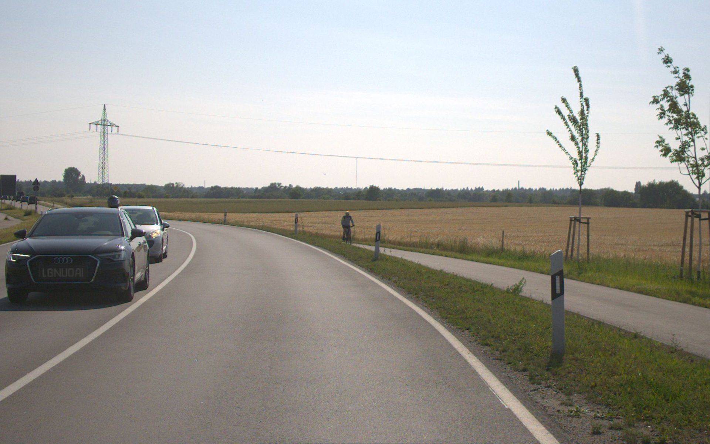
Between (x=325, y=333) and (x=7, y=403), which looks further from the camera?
(x=325, y=333)

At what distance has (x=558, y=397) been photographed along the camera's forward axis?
10.1 m

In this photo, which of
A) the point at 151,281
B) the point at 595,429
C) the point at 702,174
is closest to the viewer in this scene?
the point at 595,429

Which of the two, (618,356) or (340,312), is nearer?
(618,356)

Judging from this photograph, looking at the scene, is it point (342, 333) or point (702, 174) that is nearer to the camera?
point (342, 333)

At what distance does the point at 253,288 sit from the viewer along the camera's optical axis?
22.4m

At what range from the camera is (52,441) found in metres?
8.09

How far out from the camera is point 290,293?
20951mm

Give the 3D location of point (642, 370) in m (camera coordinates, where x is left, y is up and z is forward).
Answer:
(-2.60, -1.36, 11.36)

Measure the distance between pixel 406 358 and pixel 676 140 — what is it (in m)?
21.7

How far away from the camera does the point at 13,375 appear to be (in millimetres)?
10985

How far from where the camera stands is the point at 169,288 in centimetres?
2210

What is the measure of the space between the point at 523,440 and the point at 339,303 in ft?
35.6

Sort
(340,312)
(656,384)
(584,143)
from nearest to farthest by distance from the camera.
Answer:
1. (656,384)
2. (340,312)
3. (584,143)

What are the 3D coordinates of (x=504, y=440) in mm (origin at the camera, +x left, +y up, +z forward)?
(-986, -1433, 8220)

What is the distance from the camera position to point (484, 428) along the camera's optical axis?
8602 millimetres

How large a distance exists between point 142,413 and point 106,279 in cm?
1006

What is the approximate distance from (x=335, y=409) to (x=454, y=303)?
9.95m

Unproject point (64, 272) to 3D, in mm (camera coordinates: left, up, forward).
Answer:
(4264, -802, 18762)

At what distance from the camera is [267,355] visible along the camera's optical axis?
12.5 m

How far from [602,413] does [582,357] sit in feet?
10.5

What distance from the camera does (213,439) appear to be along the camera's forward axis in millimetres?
8191

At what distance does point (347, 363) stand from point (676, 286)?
17.5 meters
